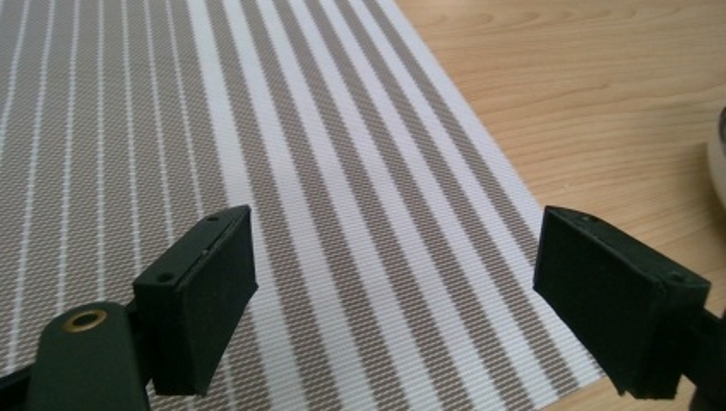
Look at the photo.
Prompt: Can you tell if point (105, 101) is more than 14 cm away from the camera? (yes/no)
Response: yes

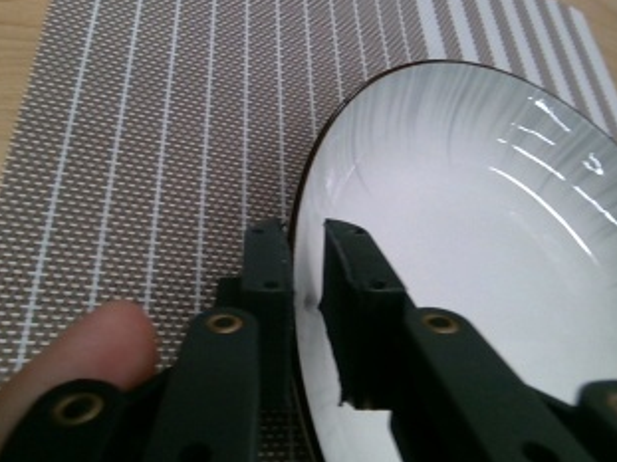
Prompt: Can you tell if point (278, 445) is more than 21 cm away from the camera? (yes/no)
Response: no

